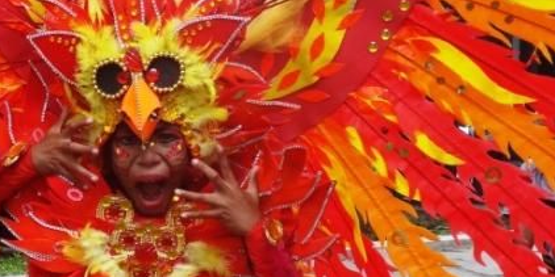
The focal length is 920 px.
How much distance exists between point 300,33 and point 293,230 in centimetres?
46

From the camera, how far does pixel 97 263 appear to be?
216 centimetres

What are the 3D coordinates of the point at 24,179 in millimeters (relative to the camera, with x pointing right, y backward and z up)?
(-609, -2176, -99)

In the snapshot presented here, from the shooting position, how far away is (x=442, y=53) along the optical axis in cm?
227

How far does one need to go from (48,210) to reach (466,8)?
3.68 ft

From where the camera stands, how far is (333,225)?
247cm

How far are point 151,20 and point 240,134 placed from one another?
0.34 meters

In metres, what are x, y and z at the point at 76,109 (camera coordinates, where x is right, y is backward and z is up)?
(-0.47, -2.13, 0.07)

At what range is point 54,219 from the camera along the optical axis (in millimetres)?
2234

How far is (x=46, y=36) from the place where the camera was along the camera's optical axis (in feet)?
6.73

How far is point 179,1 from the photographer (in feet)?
7.07

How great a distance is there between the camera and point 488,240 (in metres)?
2.42

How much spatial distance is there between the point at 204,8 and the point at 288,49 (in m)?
0.22

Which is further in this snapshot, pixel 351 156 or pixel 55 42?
pixel 351 156

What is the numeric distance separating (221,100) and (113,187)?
1.19 ft

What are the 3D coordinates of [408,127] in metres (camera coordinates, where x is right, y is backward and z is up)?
(0.32, -2.34, 0.03)

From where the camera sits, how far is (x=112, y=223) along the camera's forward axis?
221 cm

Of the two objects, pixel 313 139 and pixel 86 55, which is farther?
pixel 313 139

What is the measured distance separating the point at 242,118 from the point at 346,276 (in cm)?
79

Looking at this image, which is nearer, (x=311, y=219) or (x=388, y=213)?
(x=311, y=219)

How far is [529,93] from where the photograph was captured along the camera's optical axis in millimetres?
2271
